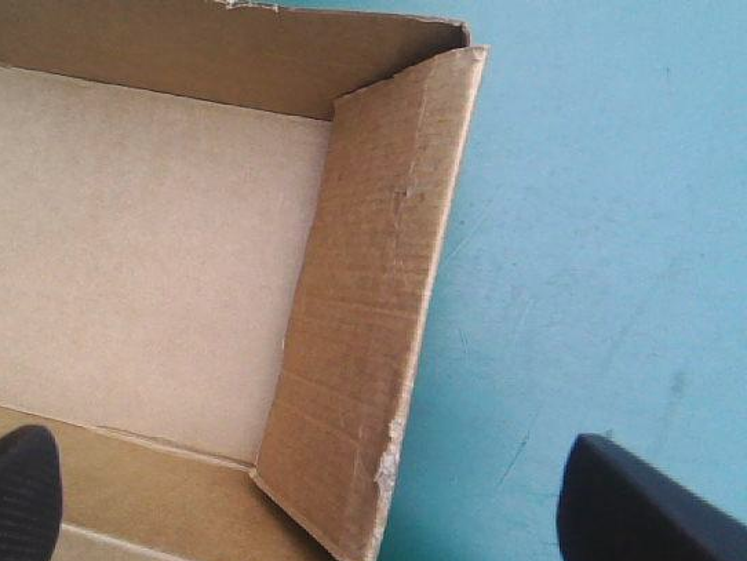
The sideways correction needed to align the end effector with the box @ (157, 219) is 0.076 meters to the left.
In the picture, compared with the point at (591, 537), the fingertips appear higher.
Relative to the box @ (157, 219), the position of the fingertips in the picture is lower.
